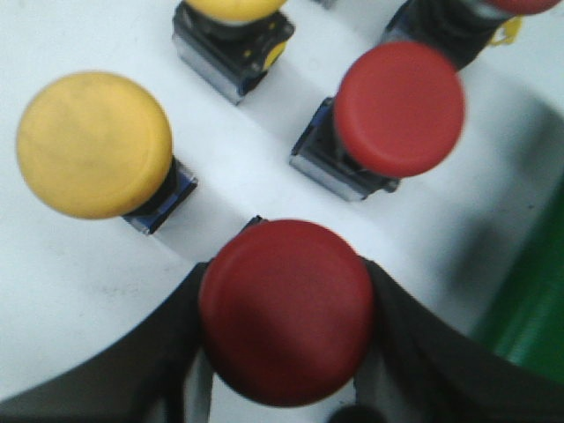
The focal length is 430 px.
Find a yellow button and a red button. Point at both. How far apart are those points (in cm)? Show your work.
Yellow button: at (94, 137), depth ≈ 11.0 cm
Red button: at (286, 304), depth ≈ 9.6 cm
Offset across the image ≈ 6.2 cm
Depth offset = 11.0 - 9.6 = 1.4 cm
Total distance = sqrt(offset across the image^2 + depth offset^2) = sqrt(6.2^2 + 1.4^2) = 6.4 cm
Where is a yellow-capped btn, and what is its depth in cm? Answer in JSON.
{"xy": [230, 40], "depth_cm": 14.8}
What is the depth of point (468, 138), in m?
0.205
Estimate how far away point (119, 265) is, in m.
0.179
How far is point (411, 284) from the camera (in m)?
0.195
